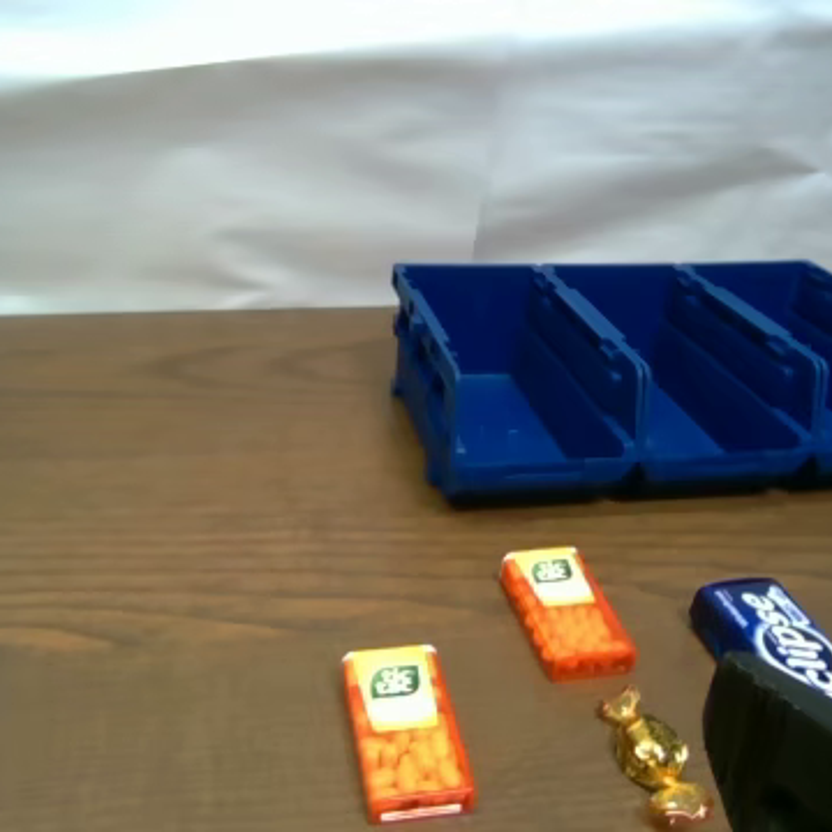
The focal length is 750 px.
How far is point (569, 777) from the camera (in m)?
0.271
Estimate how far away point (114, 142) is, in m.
0.547
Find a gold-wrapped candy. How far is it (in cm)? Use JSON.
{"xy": [650, 749], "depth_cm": 27.4}
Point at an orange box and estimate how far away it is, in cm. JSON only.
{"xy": [407, 743], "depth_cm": 27.2}
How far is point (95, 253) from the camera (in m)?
0.588
